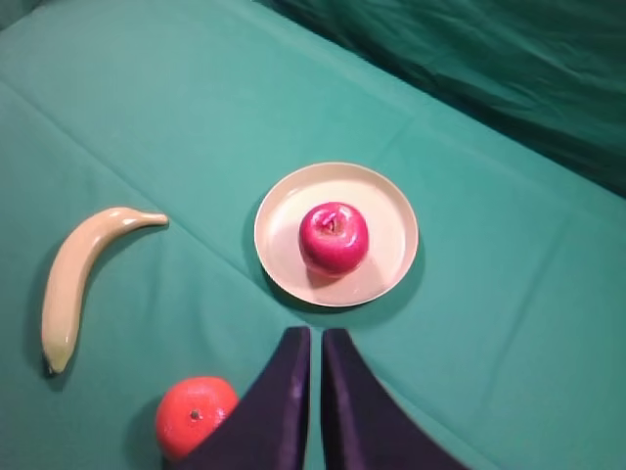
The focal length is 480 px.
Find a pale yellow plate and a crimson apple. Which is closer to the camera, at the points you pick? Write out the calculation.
Pale yellow plate: pixel (391, 211), depth ≈ 56.9 cm
Crimson apple: pixel (335, 237), depth ≈ 48.0 cm
Compare the depths: 48.0 < 56.9
Answer: crimson apple
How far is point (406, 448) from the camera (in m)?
0.070
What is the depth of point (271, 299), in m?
0.523
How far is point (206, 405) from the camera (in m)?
0.416
